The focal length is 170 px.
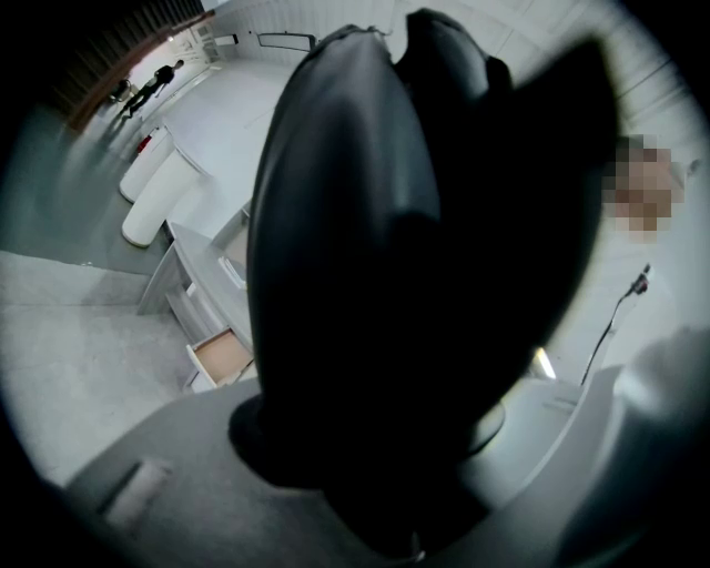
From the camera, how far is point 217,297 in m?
0.742

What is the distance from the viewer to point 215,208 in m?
1.157

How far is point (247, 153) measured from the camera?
4.020 feet

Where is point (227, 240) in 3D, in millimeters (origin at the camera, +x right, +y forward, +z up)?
(-1096, 1155, 356)

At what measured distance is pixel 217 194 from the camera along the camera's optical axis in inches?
45.96

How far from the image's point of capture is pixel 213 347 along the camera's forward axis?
62.0 cm

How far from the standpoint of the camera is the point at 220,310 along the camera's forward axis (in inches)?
27.28

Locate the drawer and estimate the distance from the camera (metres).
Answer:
(221,356), 0.629 metres

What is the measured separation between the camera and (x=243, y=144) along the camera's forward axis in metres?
1.228

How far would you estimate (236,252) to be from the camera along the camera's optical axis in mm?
1159

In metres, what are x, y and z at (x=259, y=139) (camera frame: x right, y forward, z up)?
(-1.041, 1.247, 1.484)

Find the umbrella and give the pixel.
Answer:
(411, 256)
